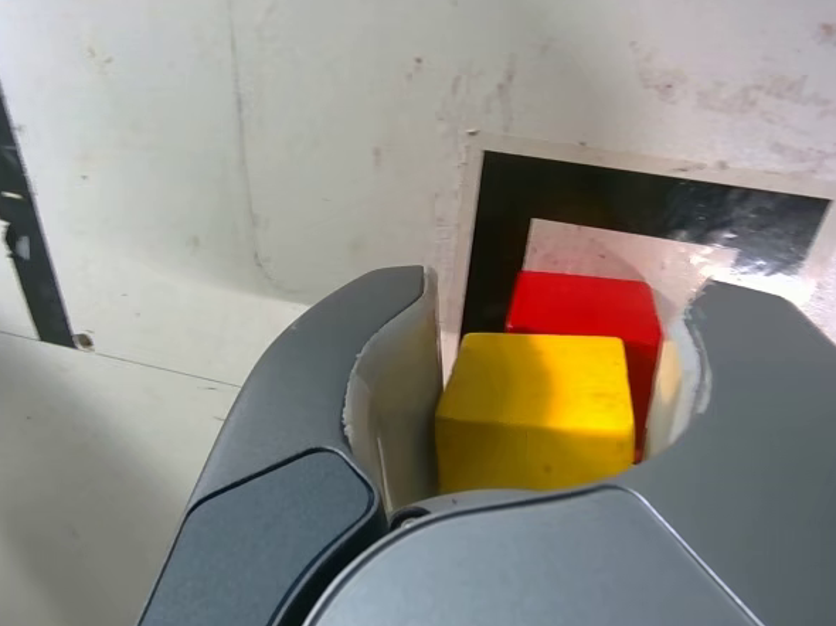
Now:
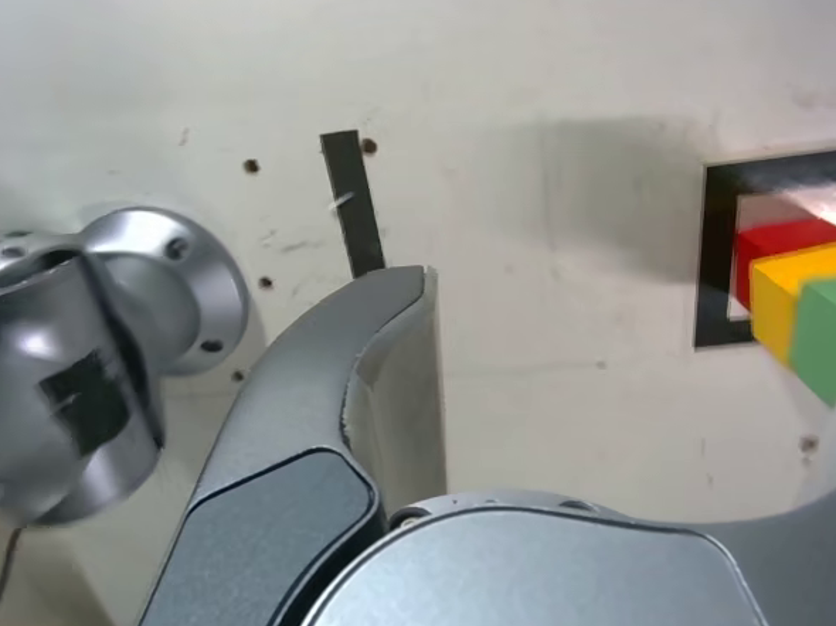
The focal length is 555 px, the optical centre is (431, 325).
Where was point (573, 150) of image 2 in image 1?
[280, 70]
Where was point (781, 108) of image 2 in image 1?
[615, 81]
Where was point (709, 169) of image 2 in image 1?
[488, 153]
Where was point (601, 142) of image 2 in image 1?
[323, 66]
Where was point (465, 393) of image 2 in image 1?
[150, 389]
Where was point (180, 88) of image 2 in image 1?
out of view
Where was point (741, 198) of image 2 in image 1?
[537, 224]
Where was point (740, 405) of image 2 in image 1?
hidden
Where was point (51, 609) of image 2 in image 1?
out of view
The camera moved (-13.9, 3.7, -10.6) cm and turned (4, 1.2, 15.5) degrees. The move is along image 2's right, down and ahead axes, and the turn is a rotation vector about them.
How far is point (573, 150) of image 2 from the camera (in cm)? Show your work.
Match in image 1: (280, 70)
Lens distortion: small
Corrected for the turn = (280, 70) rotated by (-4, -1.2, -15.5) degrees = (215, 163)
Shift in x = 215 - 573 = -358 px
Pixels from centre = 215 - 431 = -216 px
Depth = (focal length × move right - pixels from centre × move ahead) / shift = (555 × (-13.9) - (-216) × (-10.6)) / (-358) = (-7714.5 - 2289.6) / (-358) = -10004.1 / (-358) = 27.9 cm
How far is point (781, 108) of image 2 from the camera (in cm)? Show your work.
Match in image 1: (615, 81)
Lens distortion: small
Corrected for the turn = (615, 81) rotated by (-4, -1.2, -15.5) degrees = (533, 90)
Shift in x = 533 - 781 = -248 px
Pixels from centre = 533 - 431 = 102 px
Depth = (focal length × move right - pixels from centre × move ahead) / shift = (555 × (-13.9) - 102 × (-10.6)) / (-248) = (-7714.5 - (-1081.2)) / (-248) = -6633.3 / (-248) = 26.7 cm
